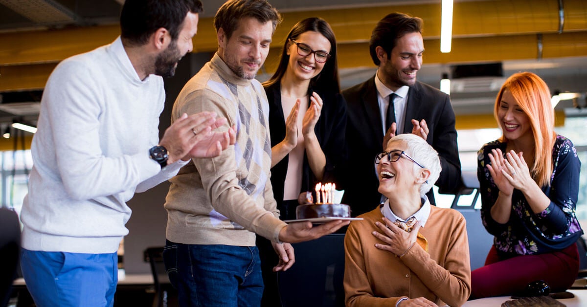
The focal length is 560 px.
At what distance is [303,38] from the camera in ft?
8.75

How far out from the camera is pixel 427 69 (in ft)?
34.8

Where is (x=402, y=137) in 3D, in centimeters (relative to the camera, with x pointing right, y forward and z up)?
(46, 236, 7)

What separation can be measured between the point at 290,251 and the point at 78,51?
5.69 meters

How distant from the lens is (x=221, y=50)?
2.12 metres

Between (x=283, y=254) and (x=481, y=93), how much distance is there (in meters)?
10.9

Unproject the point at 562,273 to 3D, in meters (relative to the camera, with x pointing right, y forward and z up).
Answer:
(1.24, 2.57, -0.55)

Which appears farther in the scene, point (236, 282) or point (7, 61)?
point (7, 61)

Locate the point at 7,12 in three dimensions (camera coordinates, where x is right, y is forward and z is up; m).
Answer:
(-3.63, 7.07, 1.79)

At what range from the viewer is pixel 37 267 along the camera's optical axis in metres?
1.46

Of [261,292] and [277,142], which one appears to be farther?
[277,142]

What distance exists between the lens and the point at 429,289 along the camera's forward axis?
2156mm

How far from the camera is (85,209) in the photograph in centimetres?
151

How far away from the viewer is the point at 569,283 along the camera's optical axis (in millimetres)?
2566

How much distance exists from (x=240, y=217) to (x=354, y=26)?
5.07 meters

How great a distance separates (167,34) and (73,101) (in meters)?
0.37

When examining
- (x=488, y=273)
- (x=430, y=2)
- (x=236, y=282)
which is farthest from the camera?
(x=430, y=2)

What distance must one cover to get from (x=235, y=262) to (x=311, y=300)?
1.77 feet

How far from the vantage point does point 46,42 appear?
7.02 meters

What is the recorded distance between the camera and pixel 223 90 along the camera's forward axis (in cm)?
200

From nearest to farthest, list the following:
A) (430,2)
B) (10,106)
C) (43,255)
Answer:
(43,255), (430,2), (10,106)

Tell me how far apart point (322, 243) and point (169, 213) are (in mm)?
700

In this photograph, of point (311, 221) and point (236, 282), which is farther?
point (236, 282)
